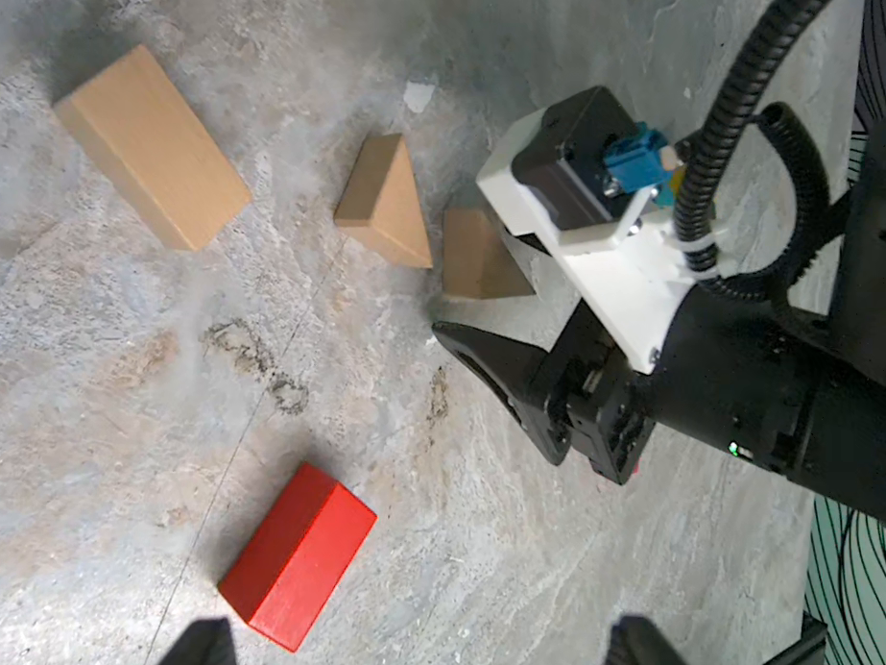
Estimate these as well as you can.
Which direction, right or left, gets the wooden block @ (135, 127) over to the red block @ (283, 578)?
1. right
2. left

1.

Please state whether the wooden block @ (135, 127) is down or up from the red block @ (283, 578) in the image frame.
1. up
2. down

1.

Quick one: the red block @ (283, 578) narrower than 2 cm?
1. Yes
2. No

2.

